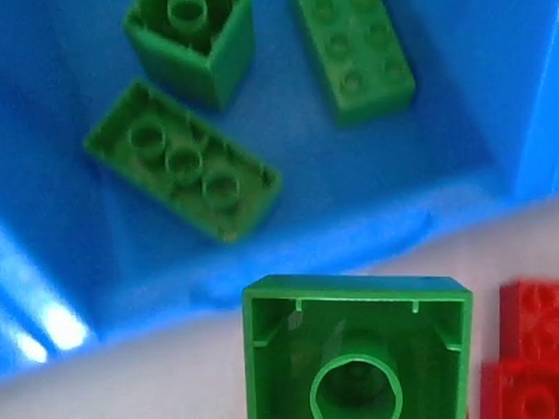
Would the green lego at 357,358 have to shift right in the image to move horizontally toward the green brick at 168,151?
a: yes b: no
b: no
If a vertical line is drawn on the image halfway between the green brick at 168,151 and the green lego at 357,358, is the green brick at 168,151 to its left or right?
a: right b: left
b: left
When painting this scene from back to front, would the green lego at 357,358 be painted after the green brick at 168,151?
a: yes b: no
a: yes
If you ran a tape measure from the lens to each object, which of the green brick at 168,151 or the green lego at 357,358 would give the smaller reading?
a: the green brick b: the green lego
b: the green lego
